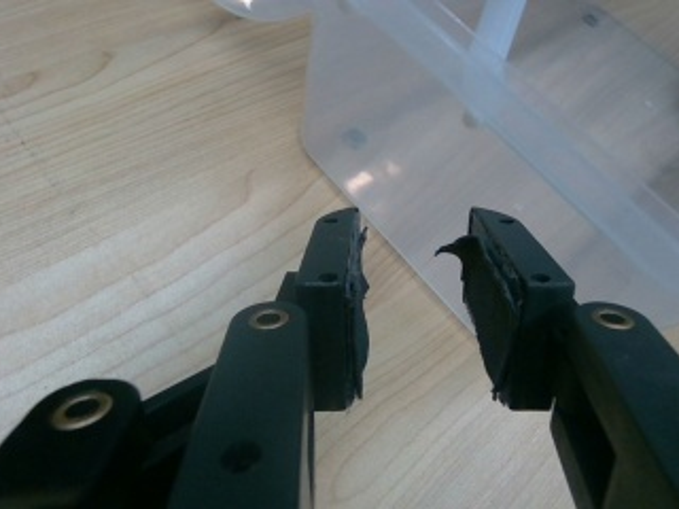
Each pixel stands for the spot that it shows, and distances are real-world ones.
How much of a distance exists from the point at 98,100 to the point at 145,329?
116 millimetres

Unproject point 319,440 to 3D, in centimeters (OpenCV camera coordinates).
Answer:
(-0.7, 6.7, 16.7)

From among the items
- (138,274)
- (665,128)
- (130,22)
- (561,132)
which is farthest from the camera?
(665,128)

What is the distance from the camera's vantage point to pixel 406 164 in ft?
0.567

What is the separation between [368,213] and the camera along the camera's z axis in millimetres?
211

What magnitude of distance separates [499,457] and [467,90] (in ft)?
0.448

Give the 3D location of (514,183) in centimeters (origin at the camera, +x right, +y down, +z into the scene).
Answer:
(5.4, -2.2, 13.8)

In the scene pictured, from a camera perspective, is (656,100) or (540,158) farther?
(656,100)

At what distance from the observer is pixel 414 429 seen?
17.4 centimetres

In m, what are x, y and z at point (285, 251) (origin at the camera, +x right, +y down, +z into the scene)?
(-0.023, -0.001, 0.201)

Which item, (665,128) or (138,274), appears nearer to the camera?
(138,274)

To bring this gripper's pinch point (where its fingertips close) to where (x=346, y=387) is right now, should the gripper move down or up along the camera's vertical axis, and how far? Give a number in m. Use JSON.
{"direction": "down", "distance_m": 0.029}

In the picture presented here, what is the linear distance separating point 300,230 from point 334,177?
0.031 m

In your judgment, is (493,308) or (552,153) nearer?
(493,308)

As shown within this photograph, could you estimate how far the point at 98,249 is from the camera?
18.8cm

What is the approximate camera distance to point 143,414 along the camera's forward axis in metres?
0.063

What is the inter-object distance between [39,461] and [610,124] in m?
0.329

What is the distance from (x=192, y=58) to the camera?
246 millimetres

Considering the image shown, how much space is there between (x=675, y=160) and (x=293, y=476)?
333 mm

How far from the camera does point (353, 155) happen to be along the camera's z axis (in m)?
0.197

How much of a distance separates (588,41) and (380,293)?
0.909 ft

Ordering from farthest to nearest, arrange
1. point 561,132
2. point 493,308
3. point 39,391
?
point 39,391 → point 561,132 → point 493,308

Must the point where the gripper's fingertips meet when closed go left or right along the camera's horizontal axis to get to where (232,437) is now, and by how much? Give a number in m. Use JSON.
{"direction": "left", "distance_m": 0.027}

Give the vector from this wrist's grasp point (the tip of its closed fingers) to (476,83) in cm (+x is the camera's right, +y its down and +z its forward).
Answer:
(2.4, -4.3, 1.9)

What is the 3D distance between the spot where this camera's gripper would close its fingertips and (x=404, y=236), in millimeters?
93

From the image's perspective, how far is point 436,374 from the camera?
18.6 cm

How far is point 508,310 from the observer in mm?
82
